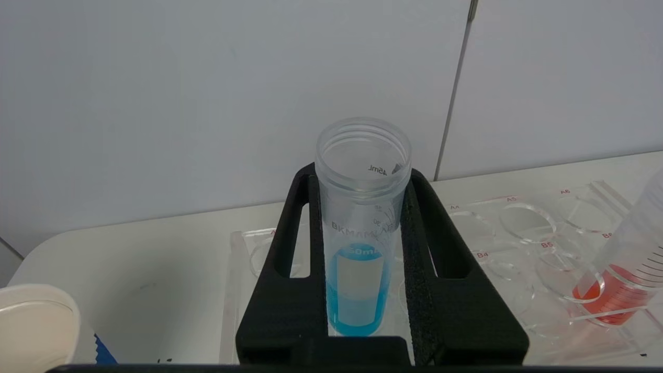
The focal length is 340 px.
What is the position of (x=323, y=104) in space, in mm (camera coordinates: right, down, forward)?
(-7, -63, 261)

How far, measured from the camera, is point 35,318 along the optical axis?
6.41 inches

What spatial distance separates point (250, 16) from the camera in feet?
0.697

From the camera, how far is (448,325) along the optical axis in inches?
2.61

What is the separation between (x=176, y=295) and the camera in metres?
0.268

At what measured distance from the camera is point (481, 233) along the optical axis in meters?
0.264

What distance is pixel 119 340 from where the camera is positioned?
0.800ft

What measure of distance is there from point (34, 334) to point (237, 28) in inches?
7.88

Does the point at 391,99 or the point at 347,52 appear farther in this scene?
the point at 391,99

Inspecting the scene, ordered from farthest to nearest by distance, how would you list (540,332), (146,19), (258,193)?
(258,193) > (540,332) > (146,19)

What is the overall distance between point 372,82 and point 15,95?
0.246 m

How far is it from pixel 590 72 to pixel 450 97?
0.122 m

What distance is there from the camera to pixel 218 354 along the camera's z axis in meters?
0.233

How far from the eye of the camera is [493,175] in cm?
34.6

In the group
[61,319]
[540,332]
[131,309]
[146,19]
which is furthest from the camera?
[131,309]

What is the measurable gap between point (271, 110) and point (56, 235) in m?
0.239

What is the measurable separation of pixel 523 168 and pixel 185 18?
33.7 cm

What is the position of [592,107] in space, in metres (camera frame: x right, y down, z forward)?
(0.240, -0.073, 0.309)

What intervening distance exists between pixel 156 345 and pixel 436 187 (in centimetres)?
27.8

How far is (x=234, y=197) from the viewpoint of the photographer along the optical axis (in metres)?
0.313

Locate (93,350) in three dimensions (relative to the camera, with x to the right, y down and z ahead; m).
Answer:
(-0.117, 0.081, 0.164)

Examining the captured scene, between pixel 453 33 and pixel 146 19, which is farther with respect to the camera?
pixel 453 33
